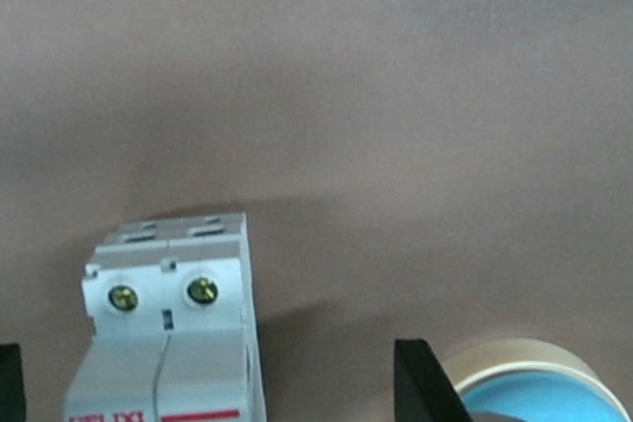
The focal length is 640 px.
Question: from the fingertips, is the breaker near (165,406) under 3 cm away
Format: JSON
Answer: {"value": false}

